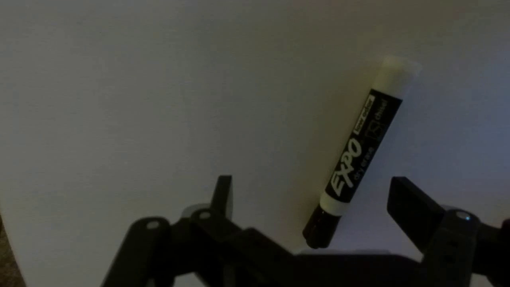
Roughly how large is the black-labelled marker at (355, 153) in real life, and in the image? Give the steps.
True size ≈ 12.2 cm
Edge pixels: (308, 244), (405, 59)
Size in pixels = sqrt((405 - 308)^2 + (244 - 59)^2) = 209 px
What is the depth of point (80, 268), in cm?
22.6
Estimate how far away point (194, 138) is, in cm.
18.3
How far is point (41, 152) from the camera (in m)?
0.195
